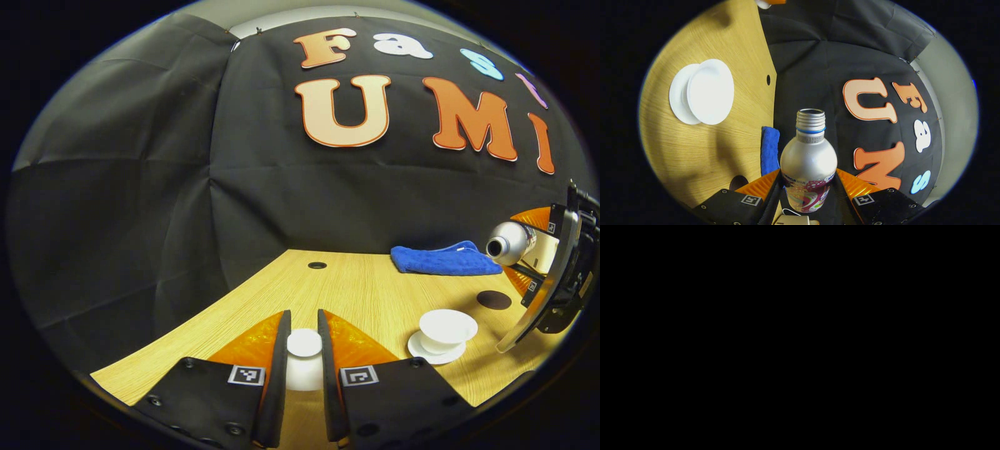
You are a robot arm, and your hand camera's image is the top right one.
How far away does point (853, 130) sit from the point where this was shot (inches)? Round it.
18 in
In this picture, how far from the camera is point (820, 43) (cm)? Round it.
62 cm
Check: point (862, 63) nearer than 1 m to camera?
Yep
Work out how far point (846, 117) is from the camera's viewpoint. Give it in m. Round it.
0.49 m
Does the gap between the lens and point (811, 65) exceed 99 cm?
Nope
